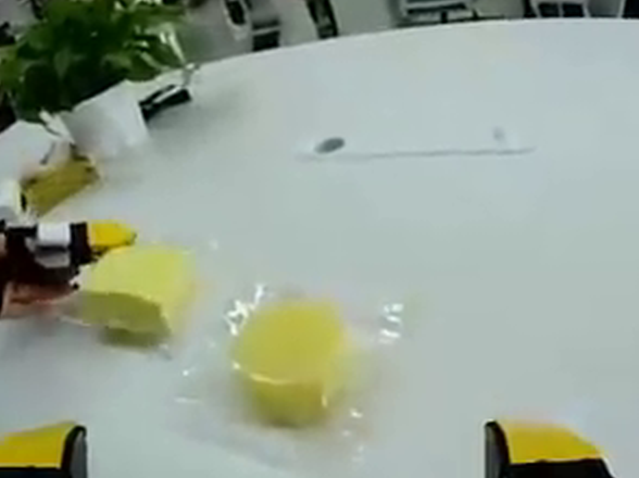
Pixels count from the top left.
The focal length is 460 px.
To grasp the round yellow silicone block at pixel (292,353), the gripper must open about 8 centimetres.
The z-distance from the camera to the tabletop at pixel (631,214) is 32 centimetres.
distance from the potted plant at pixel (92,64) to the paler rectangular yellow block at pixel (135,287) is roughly 50 centimetres
